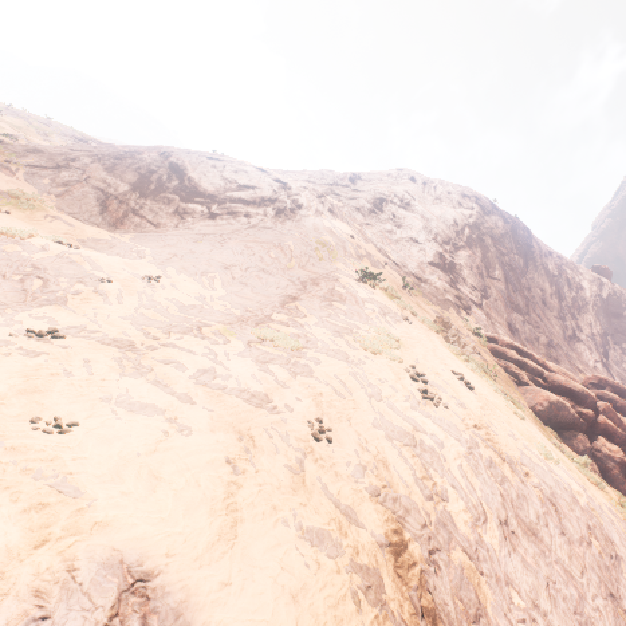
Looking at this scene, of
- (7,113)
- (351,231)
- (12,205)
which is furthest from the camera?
(7,113)

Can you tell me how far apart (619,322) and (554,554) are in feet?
180

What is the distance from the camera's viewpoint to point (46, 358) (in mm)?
7273

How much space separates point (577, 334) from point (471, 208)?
17.9 meters

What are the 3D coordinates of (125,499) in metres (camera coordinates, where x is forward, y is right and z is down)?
(4.82, -1.88, 1.86)

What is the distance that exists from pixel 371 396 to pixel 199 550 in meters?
5.03

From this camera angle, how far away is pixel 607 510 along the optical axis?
11.0 metres

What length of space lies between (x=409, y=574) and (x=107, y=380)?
16.5ft

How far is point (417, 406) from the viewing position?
369 inches

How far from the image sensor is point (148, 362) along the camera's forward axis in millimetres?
7912

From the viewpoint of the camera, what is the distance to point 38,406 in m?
5.83

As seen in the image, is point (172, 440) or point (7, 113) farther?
point (7, 113)

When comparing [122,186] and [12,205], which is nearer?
[12,205]

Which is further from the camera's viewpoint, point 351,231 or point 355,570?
point 351,231

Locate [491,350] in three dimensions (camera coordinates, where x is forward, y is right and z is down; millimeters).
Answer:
(20860, 8962, 1811)

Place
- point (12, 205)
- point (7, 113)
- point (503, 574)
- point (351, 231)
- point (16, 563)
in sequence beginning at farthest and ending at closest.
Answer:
point (7, 113), point (351, 231), point (12, 205), point (503, 574), point (16, 563)

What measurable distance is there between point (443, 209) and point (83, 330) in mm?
31049

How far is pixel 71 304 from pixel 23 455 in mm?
6000

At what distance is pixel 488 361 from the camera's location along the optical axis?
62.6ft

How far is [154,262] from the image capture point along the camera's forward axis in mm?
14304

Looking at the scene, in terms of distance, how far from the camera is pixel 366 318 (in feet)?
44.7

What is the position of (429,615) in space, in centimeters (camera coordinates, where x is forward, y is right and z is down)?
(534, 142, 356)

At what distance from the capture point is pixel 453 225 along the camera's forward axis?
33.4 metres
